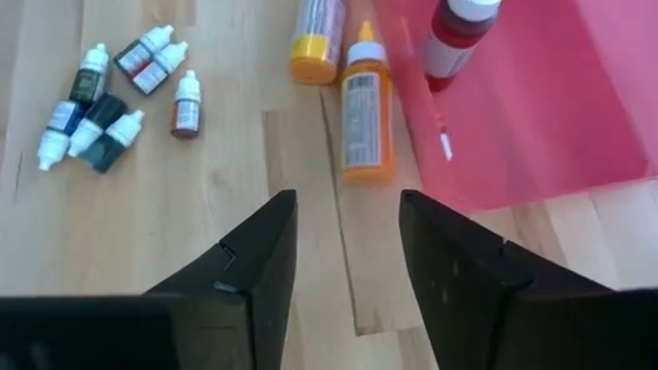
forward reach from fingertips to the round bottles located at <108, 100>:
17.0 centimeters
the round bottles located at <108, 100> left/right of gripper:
left
